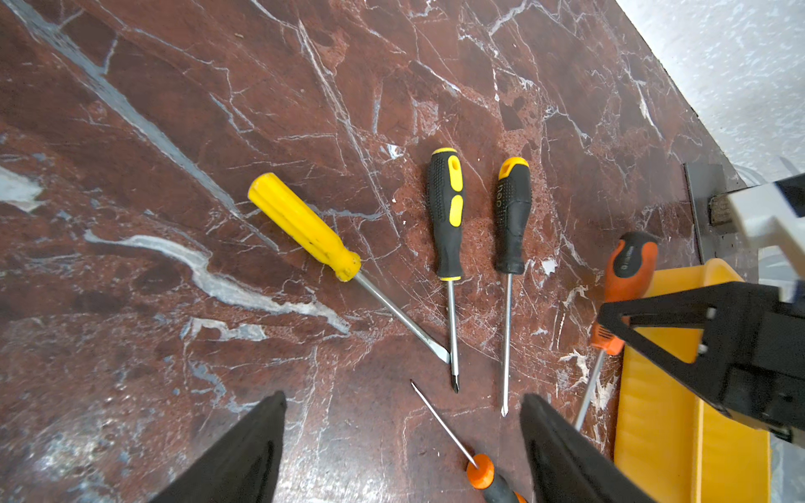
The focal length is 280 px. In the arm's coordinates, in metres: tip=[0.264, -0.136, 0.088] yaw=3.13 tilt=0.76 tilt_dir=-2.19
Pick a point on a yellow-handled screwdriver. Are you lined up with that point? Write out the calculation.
Yellow-handled screwdriver: at (445, 182)
Going straight down, the gripper lands at: (335, 359)
Offset right in the image ~ 0.063 m
Offset up in the image ~ 0.103 m
Image right, in the arm's axes = (cos(yaw), sin(yaw)) = (cos(3.13), sin(3.13)) = (-1.000, 0.012)
Image up, in the arm's axes = (-sin(yaw), cos(yaw)) = (-0.012, -1.000)
Move = offset right * image right + offset up * image up = 0.063 * (-1.000, 0.012) + 0.103 * (-0.012, -1.000) = (-0.064, -0.102) m
Goal = tip + move = (0.264, -0.136) + (-0.064, -0.102) = (0.200, -0.238) m
Distance to move = sqrt((-0.064)**2 + (-0.102)**2) = 0.120 m
Lined up (within 0.02 m)? 0.120 >= 0.02, so no
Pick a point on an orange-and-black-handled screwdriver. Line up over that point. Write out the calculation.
Orange-and-black-handled screwdriver: at (633, 259)
Going straight down, the gripper lands at: (335, 359)
Offset right in the image ~ 0.235 m
Offset up in the image ~ 0.061 m
Image right, in the arm's axes = (cos(yaw), sin(yaw)) = (cos(3.13), sin(3.13)) = (-1.000, 0.012)
Image up, in the arm's axes = (-sin(yaw), cos(yaw)) = (-0.012, -1.000)
Move = offset right * image right + offset up * image up = 0.235 * (-1.000, 0.012) + 0.061 * (-0.012, -1.000) = (-0.236, -0.058) m
Goal = tip + move = (0.264, -0.136) + (-0.236, -0.058) = (0.028, -0.194) m
Distance to move = sqrt((-0.236)**2 + (-0.058)**2) = 0.243 m
Lined up already (within 0.02 m)? 0.243 >= 0.02, so no
